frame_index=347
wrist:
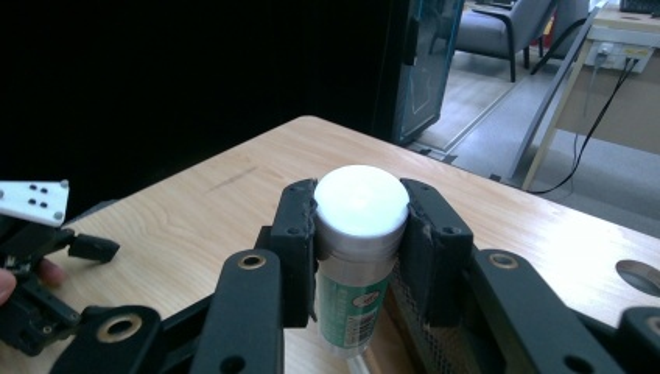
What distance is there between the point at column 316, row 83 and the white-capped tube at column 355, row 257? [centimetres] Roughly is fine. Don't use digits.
one hundred forty-two centimetres
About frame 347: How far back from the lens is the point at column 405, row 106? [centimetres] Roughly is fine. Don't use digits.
one hundred seventy centimetres
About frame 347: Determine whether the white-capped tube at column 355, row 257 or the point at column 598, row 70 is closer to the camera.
the white-capped tube at column 355, row 257
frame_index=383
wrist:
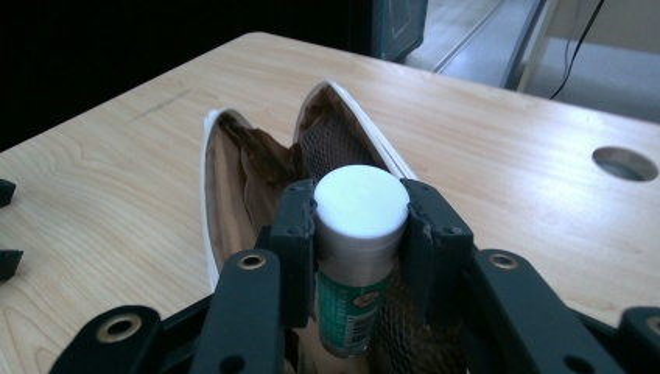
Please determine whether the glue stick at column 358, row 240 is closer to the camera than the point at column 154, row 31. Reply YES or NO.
YES
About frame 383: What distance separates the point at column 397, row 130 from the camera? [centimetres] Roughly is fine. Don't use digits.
thirty-six centimetres
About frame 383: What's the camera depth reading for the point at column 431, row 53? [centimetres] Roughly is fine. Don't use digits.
two hundred centimetres
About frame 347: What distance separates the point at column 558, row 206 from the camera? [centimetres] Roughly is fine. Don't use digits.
forty-five centimetres
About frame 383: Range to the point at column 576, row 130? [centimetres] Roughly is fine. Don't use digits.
thirty-five centimetres
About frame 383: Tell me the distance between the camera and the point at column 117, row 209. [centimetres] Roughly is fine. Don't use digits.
thirty centimetres
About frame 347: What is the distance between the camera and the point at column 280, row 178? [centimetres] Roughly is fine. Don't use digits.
fifty centimetres
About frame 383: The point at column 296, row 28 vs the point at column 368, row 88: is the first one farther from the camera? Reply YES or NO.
YES
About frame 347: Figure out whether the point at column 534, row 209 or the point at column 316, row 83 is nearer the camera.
the point at column 534, row 209
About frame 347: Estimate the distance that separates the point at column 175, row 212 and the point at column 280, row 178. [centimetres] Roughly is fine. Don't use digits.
fifteen centimetres
